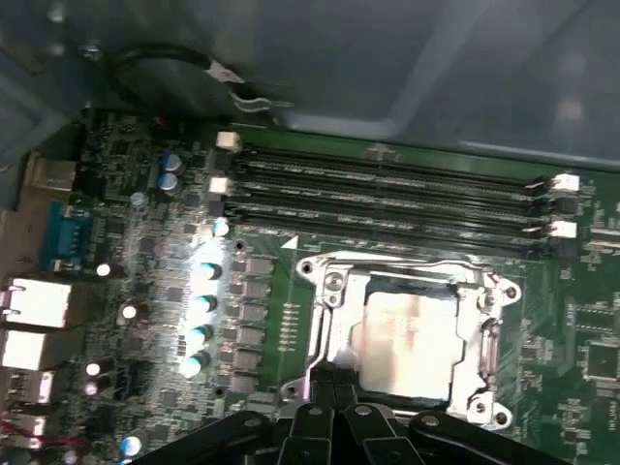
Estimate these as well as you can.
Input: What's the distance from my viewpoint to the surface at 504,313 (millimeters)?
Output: 177mm
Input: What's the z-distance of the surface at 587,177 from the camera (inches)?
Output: 7.3in
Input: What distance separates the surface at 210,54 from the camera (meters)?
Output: 0.134m
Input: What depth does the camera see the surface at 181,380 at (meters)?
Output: 0.174m
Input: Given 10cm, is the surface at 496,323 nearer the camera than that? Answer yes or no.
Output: no
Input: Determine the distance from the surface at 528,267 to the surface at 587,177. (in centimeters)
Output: 5.4cm
